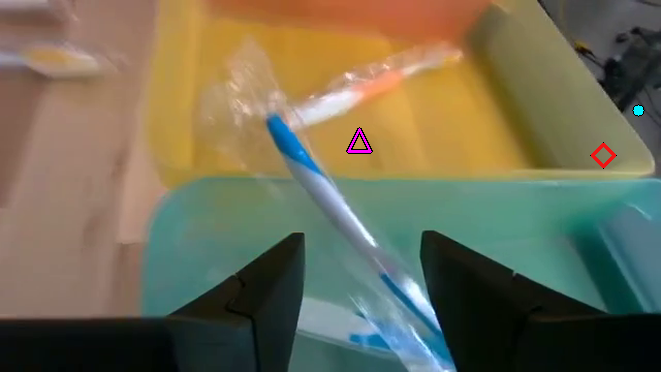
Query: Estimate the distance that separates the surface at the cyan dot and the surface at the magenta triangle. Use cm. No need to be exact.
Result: 292
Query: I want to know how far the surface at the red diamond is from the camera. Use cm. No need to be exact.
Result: 20
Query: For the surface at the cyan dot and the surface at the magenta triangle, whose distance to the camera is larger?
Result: surface at the cyan dot
